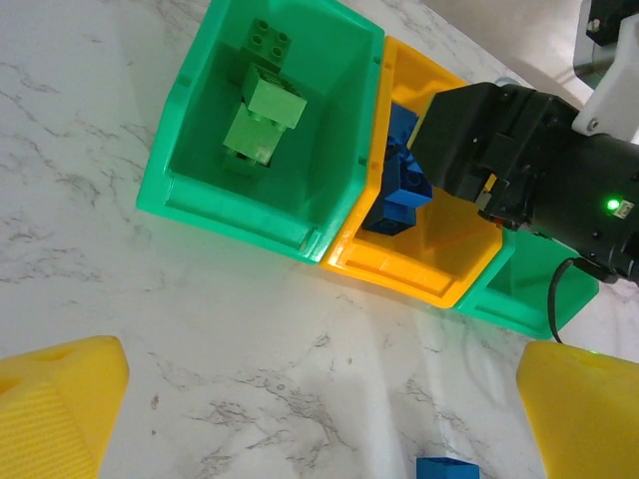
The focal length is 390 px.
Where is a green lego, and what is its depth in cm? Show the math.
Position in the image: (254, 135)
Edge pixels: (232, 124), (276, 146)
Apparent size = √((276 − 232)² + (146 − 124)²) = 49 px
True size ≈ 3.0 cm
Distance = focal length × true size / apparent size = 390 × 3.0 / 49 = 23.9 cm
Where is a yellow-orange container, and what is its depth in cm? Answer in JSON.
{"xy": [431, 269], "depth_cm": 29.1}
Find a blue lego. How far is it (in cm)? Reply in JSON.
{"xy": [389, 219], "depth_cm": 30.2}
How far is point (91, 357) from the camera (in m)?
0.083
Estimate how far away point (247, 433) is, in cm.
24.3
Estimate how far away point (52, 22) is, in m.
0.260
